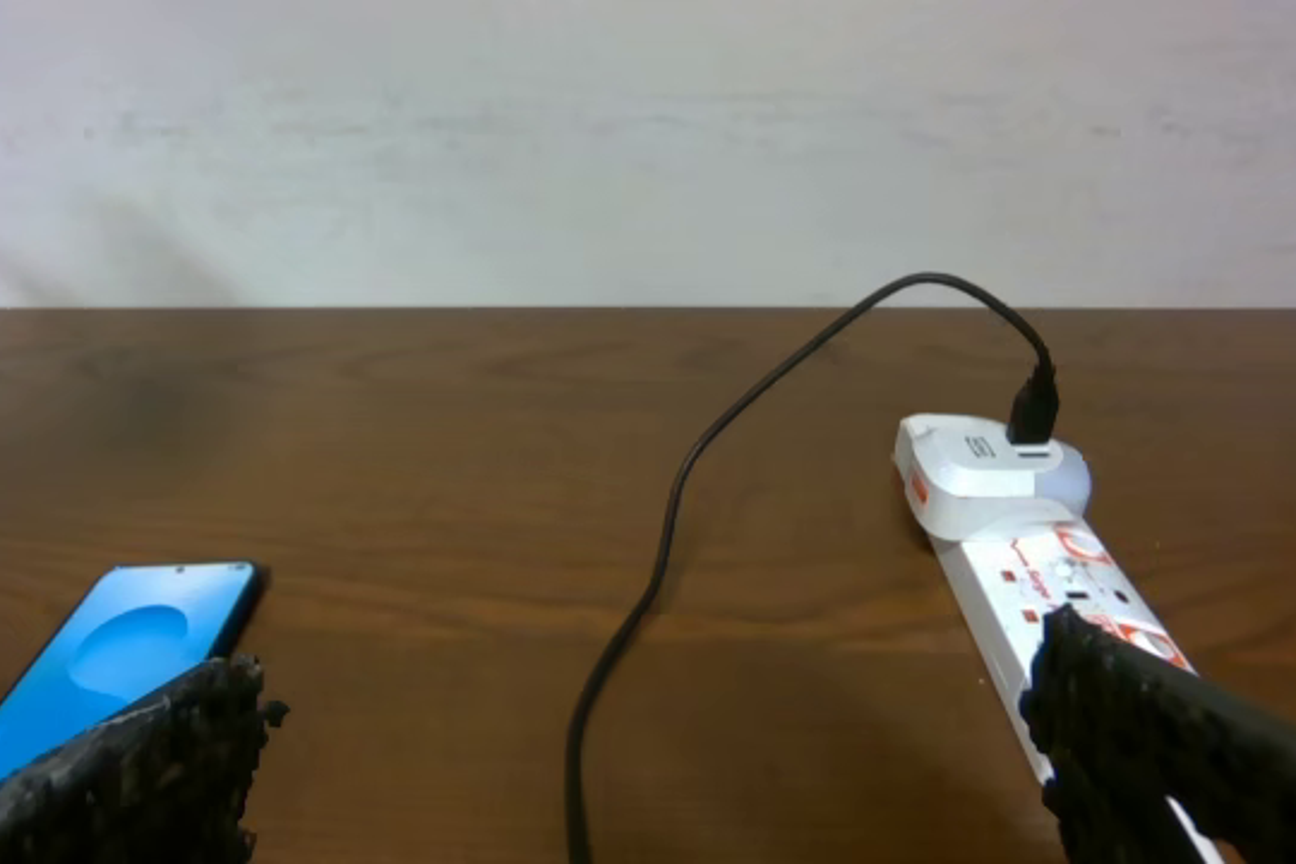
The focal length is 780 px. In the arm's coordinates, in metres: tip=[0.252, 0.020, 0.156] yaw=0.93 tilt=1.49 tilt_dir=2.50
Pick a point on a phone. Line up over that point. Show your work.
Phone: at (159, 615)
Going straight down, the gripper lands: below the picture
Gap right in the picture ≈ -0.196 m
Gap up in the picture ≈ 0.183 m
Picture right, in the arm's axes = (cos(yaw), sin(yaw)) = (cos(0.93), sin(0.93)) = (0.598, 0.802)
Picture up, in the arm's axes = (-sin(yaw), cos(yaw)) = (-0.802, 0.598)
Move = gap right × picture right + gap up × picture up = -0.196 × (0.598, 0.802) + 0.183 × (-0.802, 0.598) = (-0.264, -0.048) m
Goal = tip + move = (0.252, 0.020) + (-0.264, -0.048) = (-0.012, -0.028) m
Length of the move = √((-0.264)² + (-0.048)²) = 0.268 m
Lined up before the move (within 0.02 m)? 0.268 ≥ 0.02, so no
